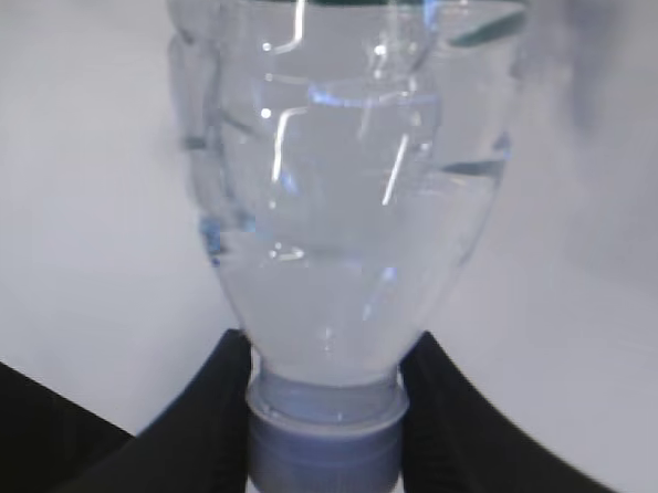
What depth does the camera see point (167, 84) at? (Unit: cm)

Around 24 cm

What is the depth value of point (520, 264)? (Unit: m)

Around 0.24 m

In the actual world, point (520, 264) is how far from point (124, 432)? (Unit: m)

Around 0.22 m

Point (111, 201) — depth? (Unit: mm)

Around 260 mm

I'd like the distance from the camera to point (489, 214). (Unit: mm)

Around 237 mm

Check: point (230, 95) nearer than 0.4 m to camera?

Yep

